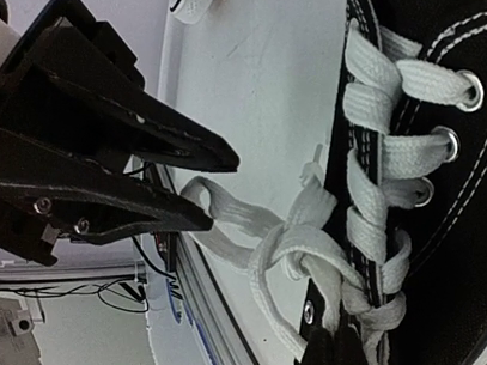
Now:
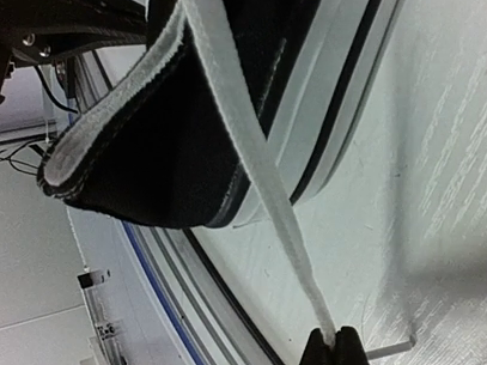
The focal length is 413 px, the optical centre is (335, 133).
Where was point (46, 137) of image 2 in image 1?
[135, 277]
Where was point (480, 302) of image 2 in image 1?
out of view
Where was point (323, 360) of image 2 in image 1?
on the gripper
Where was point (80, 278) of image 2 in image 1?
out of view
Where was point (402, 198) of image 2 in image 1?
out of view
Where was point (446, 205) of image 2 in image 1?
out of view
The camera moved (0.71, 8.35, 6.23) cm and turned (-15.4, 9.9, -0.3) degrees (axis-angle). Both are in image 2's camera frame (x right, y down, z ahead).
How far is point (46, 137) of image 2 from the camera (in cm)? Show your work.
Same point in image 1: (135, 277)
Lens distortion: too large to triangulate
Estimated depth ≈ 63.3 cm
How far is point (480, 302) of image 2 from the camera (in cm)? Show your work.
Same point in image 1: out of view, so can't triangulate
Estimated depth ≈ 8.1 cm
